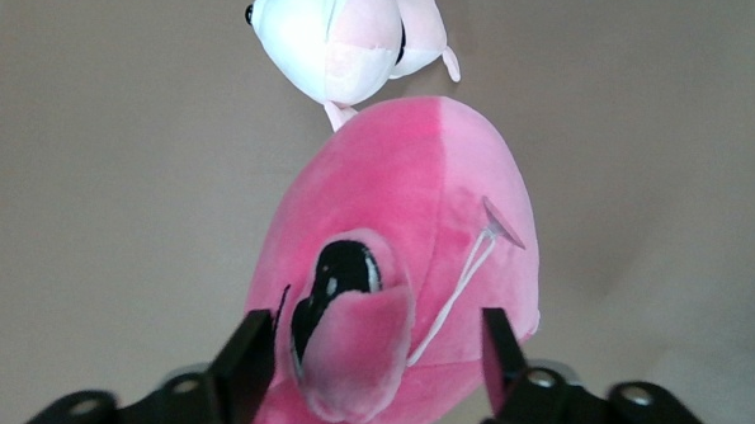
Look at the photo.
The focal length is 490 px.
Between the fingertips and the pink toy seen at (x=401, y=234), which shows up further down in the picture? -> The fingertips
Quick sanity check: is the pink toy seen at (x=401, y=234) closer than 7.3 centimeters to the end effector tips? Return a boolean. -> True
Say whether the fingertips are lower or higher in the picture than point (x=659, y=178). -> Lower
